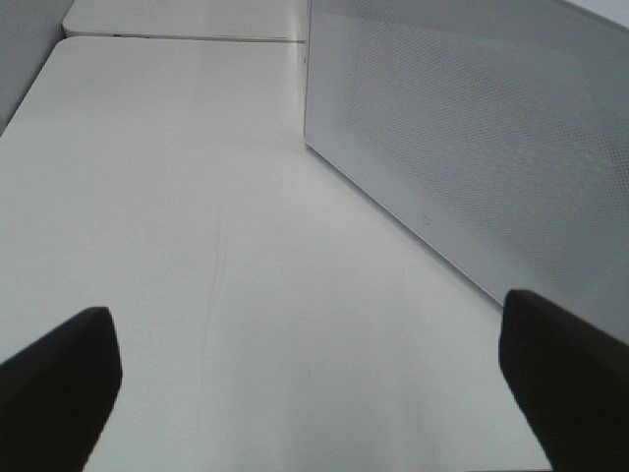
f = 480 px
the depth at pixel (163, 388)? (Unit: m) Somewhere near 0.360 m.
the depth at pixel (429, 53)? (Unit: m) Somewhere near 0.342 m.
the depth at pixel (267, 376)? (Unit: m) Somewhere near 0.369 m.
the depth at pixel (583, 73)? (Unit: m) Somewhere near 0.263 m.
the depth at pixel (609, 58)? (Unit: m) Somewhere near 0.248 m.
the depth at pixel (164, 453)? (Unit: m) Somewhere near 0.330 m.
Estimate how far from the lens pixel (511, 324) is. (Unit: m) Looks like 0.116 m.
